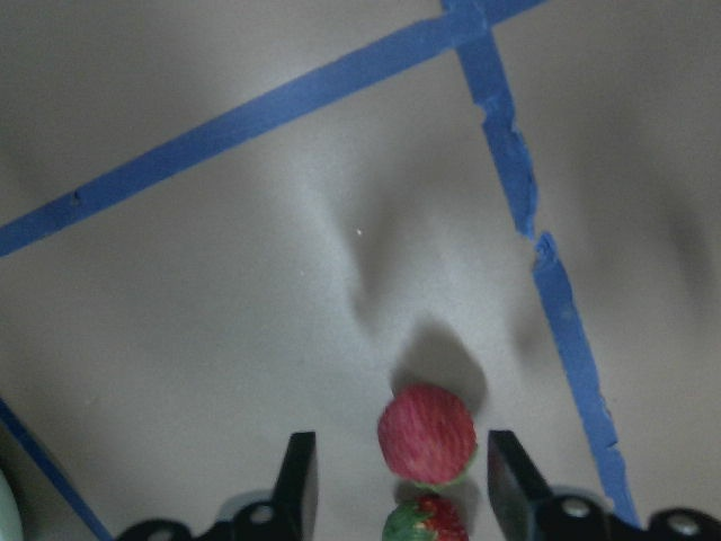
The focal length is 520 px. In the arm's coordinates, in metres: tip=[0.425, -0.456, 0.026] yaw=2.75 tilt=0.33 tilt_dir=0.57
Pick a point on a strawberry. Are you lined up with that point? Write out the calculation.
Strawberry: at (429, 517)
Where the gripper would land: (407, 430)
Error right in the picture ≈ 0.009 m
Error up in the picture ≈ -0.042 m
Picture right, in the arm's axes = (cos(yaw), sin(yaw)) = (cos(2.75), sin(2.75)) = (-0.924, 0.382)
Picture up, in the arm's axes = (-sin(yaw), cos(yaw)) = (-0.382, -0.924)
Move = error right * picture right + error up * picture up = 0.009 * (-0.924, 0.382) + (-0.042) * (-0.382, -0.924) = (0.008, 0.042) m
Goal = tip + move = (0.425, -0.456) + (0.008, 0.042) = (0.433, -0.414) m
Length of the move = sqrt(0.008^2 + 0.042^2) = 0.043 m
Lined up (within 0.02 m)? 0.043 >= 0.02, so no
